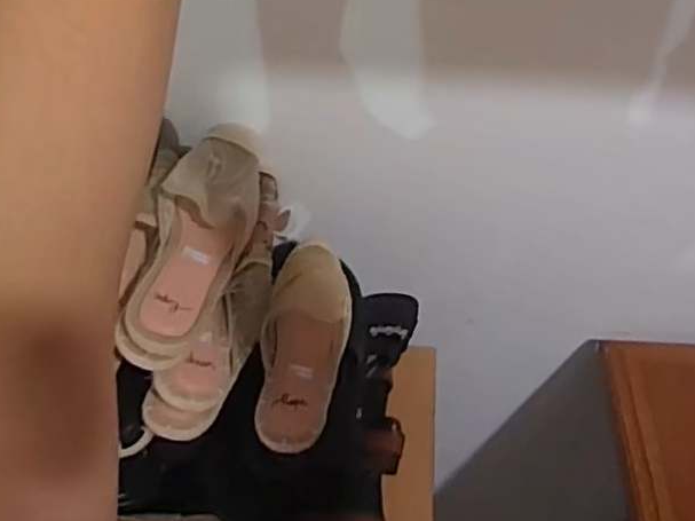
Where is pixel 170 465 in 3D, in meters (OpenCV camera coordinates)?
(-0.185, 0.213, 0.774)

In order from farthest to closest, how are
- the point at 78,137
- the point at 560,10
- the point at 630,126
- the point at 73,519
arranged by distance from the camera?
the point at 630,126
the point at 560,10
the point at 73,519
the point at 78,137

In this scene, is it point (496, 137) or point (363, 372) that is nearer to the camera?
point (496, 137)

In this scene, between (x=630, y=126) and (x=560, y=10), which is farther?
(x=630, y=126)

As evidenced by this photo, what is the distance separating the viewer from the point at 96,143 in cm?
23.0

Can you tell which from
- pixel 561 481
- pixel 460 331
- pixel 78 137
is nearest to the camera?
pixel 78 137

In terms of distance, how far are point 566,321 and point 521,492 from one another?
524 millimetres

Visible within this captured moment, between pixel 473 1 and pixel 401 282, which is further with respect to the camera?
pixel 401 282

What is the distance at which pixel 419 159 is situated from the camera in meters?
0.758

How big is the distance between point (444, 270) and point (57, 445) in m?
0.663

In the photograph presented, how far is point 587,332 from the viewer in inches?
37.56

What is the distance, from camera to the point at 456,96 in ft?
2.288

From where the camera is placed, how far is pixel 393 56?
2.223 ft

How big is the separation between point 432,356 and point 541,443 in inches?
20.77

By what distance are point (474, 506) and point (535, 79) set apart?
90.5cm

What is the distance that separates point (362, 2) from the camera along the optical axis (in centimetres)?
64.3

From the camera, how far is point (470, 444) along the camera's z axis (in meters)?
1.106

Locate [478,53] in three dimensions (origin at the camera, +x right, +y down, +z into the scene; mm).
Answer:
(121, -192, 664)

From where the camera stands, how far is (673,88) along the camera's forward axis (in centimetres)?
67.6

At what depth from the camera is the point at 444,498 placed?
4.329 feet

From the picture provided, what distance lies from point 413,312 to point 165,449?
0.331m

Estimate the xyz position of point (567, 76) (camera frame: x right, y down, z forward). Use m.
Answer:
(0.207, -0.174, 0.677)

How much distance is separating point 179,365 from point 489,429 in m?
0.597
